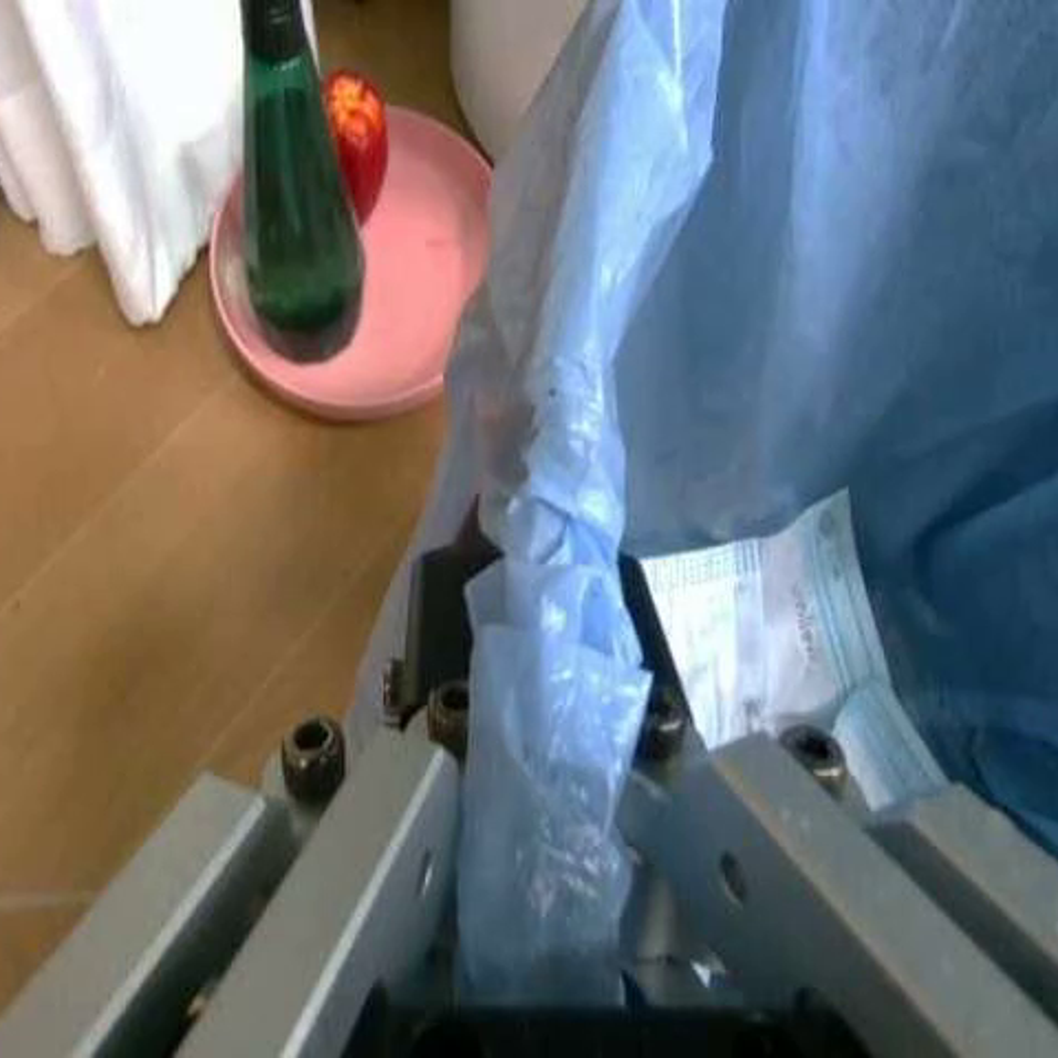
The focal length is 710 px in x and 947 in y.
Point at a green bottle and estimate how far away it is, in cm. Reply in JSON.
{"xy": [296, 219], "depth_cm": 41.1}
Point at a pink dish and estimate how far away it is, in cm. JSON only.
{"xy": [419, 276], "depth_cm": 50.4}
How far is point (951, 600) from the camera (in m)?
0.232
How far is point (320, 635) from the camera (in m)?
0.419
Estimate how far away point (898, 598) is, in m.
0.244
